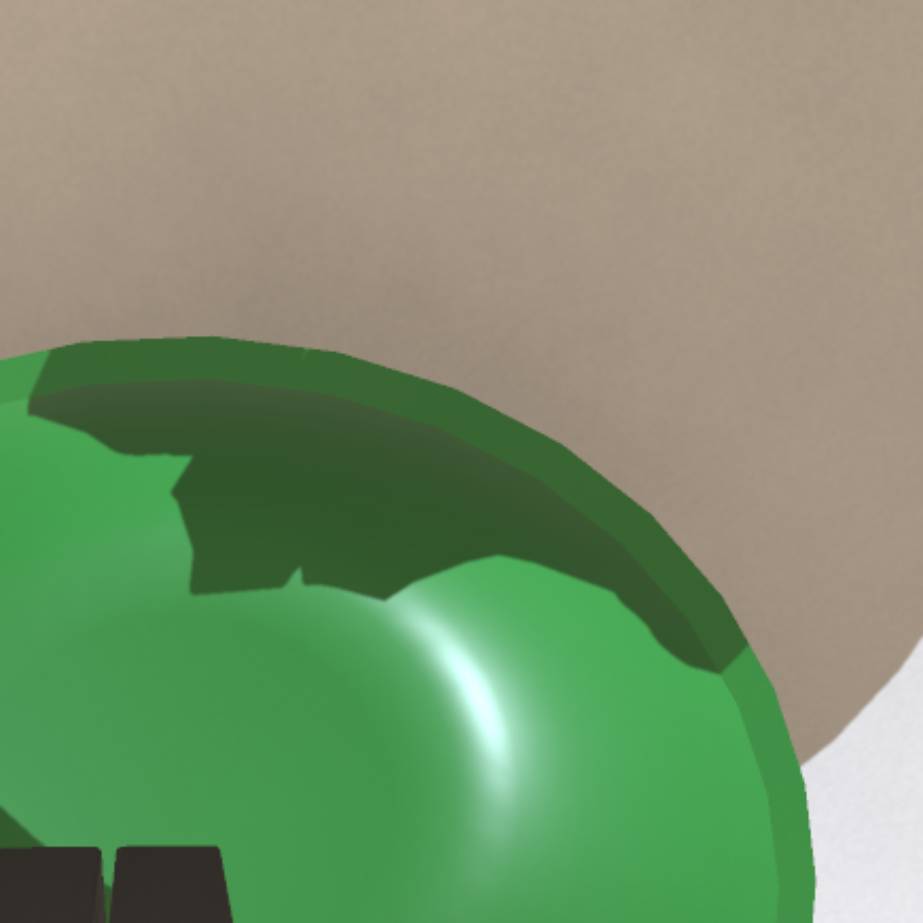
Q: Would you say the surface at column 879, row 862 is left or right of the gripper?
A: That's right.
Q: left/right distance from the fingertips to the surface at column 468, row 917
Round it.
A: Close to 3 cm right.
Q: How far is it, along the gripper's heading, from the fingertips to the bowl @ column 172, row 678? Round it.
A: The bowl @ column 172, row 678 is 2 cm ahead.
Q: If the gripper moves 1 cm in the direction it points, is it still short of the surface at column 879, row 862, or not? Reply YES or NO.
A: YES
